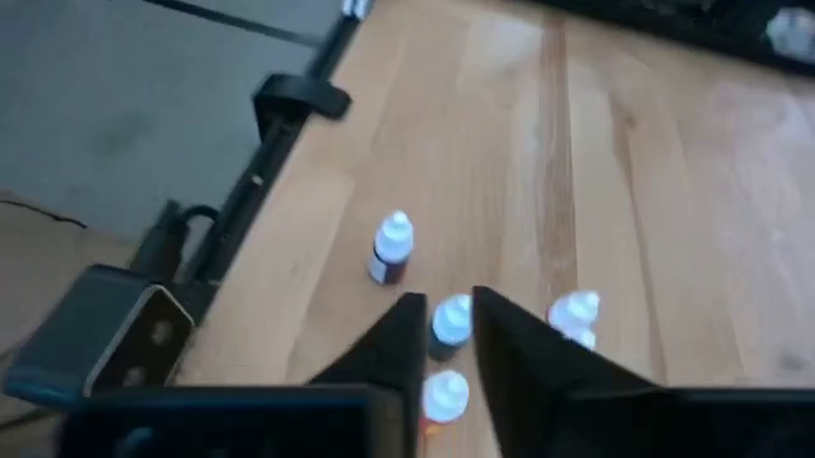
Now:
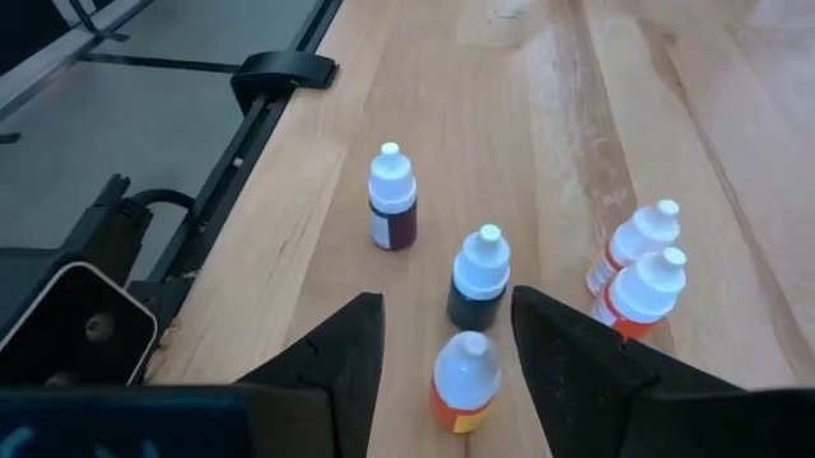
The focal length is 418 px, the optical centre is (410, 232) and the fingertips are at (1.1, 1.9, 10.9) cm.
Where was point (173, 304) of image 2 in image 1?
[201, 307]
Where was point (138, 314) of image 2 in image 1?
[184, 320]
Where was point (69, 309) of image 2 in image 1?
[144, 321]
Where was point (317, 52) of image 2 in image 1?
[333, 82]
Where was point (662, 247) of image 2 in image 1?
[583, 326]
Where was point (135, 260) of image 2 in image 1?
[176, 269]
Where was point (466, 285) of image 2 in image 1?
[443, 334]
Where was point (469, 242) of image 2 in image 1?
[448, 303]
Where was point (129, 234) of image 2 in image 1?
[175, 250]
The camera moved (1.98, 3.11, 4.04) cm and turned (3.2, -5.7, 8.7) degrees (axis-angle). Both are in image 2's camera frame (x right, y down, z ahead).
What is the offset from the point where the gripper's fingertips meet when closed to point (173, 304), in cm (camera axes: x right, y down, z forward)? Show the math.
Same point in image 1: (201, 307)
Lens distortion: small
Corrected for the turn = (201, 307) rotated by (-3.2, 5.7, -8.7) degrees = (263, 355)
Shift in x = 263 - 173 = 90 px
Pixels from centre = 263 - 410 = -147 px
Depth = (focal length * move right - pixels from centre * move ahead) / shift = (418 * 1.98 - (-147) * 4.04) / 90 = (827.64 - (-593.88)) / 90 = 1421.52 / 90 = 15.8 cm
Right of the camera = (x - centre x) * depth / focal length = (173 - 410) * 15.8 / 418 = -9.0 cm
Down from the camera = (y - centre y) * depth / focal length = (304 - 232) * 15.8 / 418 = 2.7 cm
Offset = (right, down, depth) - fingertips = (-9.0, 2.7, 15.8) - (1.1, 1.9, 10.9) = (-10.1, 0.8, 4.9) cm
If I closed now, would that point be between the fingertips? no
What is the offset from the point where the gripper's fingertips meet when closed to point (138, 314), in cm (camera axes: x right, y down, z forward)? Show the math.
Same point in image 1: (184, 320)
Lens distortion: small
Corrected for the turn = (184, 320) rotated by (-3.2, 5.7, -8.7) degrees = (249, 369)
Shift in x = 249 - 138 = 111 px
Pixels from centre = 249 - 410 = -161 px
Depth = (focal length * move right - pixels from centre * move ahead) / shift = (418 * 1.98 - (-161) * 4.04) / 111 = (827.64 - (-650.44)) / 111 = 1478.08 / 111 = 13.3 cm
Right of the camera = (x - centre x) * depth / focal length = (138 - 410) * 13.3 / 418 = -8.7 cm
Down from the camera = (y - centre y) * depth / focal length = (314 - 232) * 13.3 / 418 = 2.6 cm
Offset = (right, down, depth) - fingertips = (-8.7, 2.6, 13.3) - (1.1, 1.9, 10.9) = (-9.8, 0.7, 2.4) cm
If I closed now, would that point be between the fingertips? no
